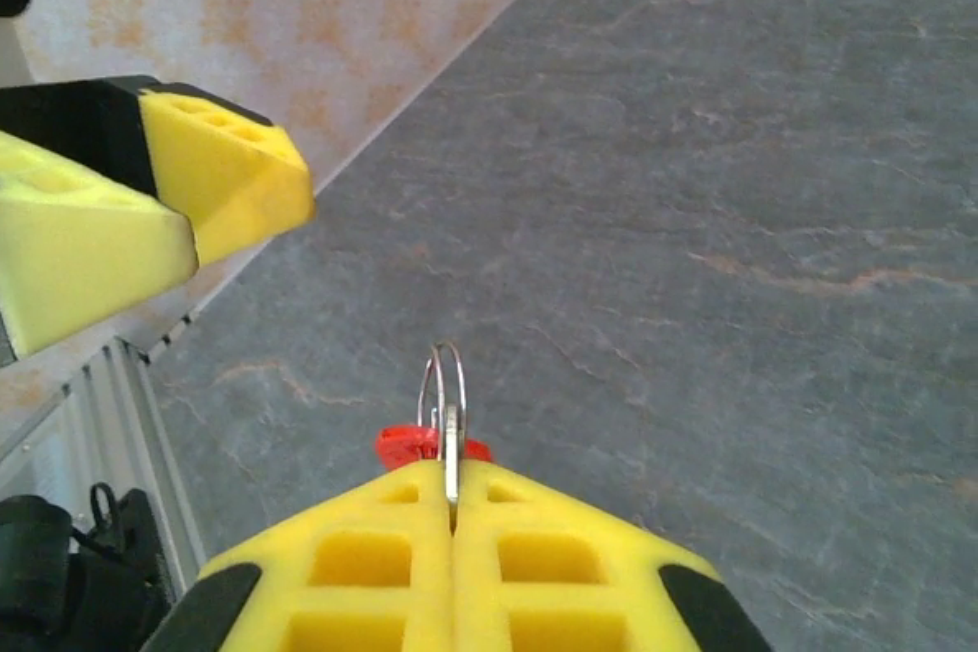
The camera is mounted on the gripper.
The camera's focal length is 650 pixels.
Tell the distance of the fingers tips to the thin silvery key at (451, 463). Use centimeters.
1.0 centimeters
